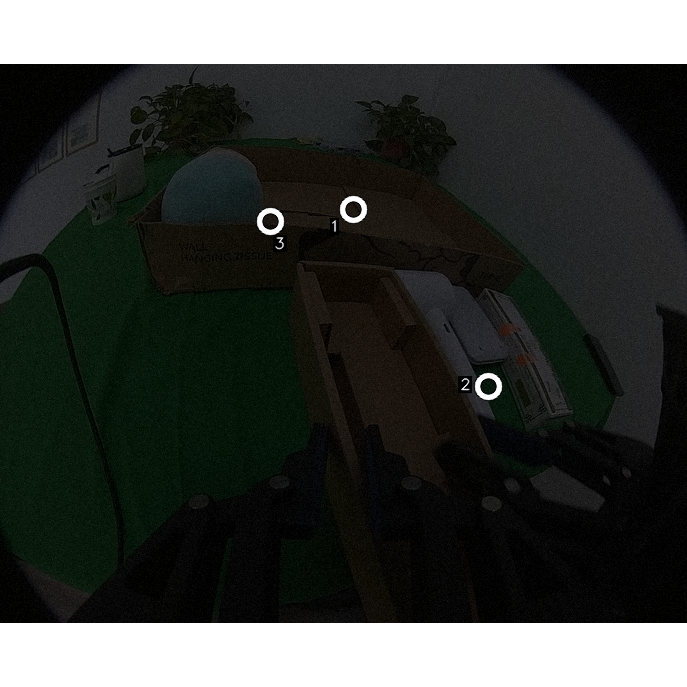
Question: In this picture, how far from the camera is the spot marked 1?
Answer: Somewhere near 39.5 centimetres.

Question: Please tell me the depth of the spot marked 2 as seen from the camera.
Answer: 23.6 centimetres, roughly.

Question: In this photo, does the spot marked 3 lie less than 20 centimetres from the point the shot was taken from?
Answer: No

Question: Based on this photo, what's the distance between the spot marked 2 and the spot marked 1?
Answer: Close to 35.1 centimetres.

